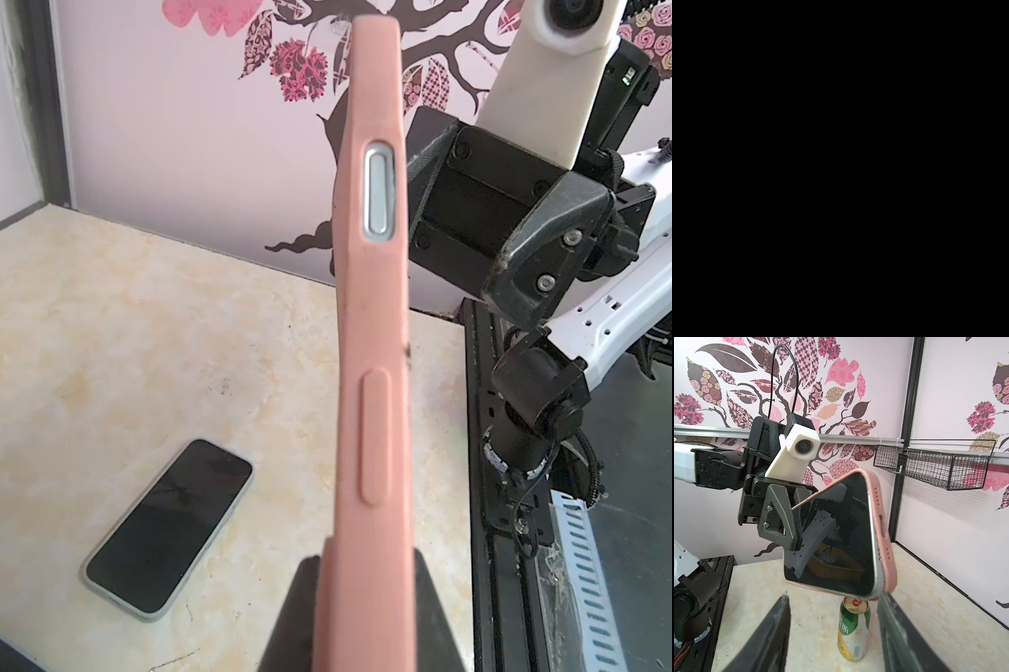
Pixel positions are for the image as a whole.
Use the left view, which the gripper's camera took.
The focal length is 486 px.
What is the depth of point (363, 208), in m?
0.081
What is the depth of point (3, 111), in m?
0.740
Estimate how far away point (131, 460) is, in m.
0.466
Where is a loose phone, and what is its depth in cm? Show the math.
Location: (170, 524)
Edge pixels: (136, 502), (206, 549)
Size in pixels = √((206 − 136)² + (549 − 502)²) = 84 px
True size ≈ 7.4 cm
Depth = focal length × true size / size in pixels = 486 × 7.4 / 84 = 42.8 cm
